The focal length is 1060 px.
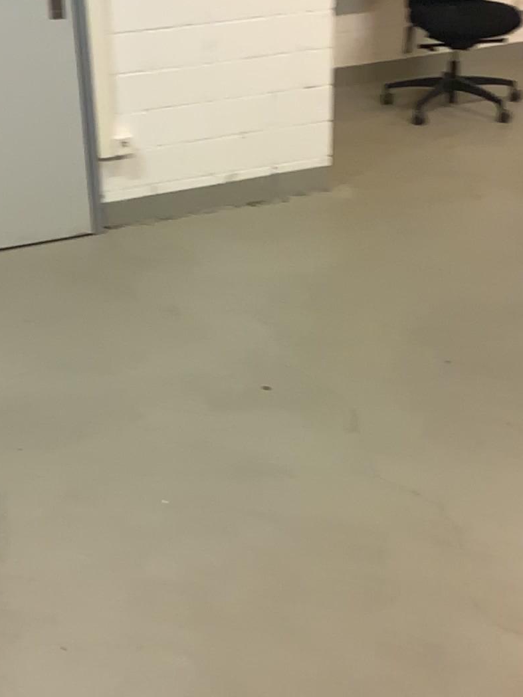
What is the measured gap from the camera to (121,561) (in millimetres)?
2348

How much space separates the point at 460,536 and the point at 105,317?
4.75 ft

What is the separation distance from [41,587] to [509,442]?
1.22 meters

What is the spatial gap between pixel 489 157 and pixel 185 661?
3244 mm

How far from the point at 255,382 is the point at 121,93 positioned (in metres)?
1.42

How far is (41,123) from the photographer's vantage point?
3.76 meters

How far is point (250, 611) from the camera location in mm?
2210

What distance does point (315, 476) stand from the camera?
2622mm

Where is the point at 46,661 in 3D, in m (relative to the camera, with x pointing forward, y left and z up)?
(2.08, 0.42, -0.60)

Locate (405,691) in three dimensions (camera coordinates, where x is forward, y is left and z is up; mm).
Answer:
(2018, -264, -631)

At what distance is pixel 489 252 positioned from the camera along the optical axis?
12.4ft

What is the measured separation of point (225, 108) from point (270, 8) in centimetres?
41

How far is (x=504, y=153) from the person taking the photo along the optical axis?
4795mm

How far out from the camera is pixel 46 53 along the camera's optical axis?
12.0 ft

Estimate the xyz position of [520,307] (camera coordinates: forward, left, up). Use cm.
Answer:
(340, -82, 13)

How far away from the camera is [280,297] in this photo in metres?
3.49

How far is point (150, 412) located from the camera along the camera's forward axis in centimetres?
289
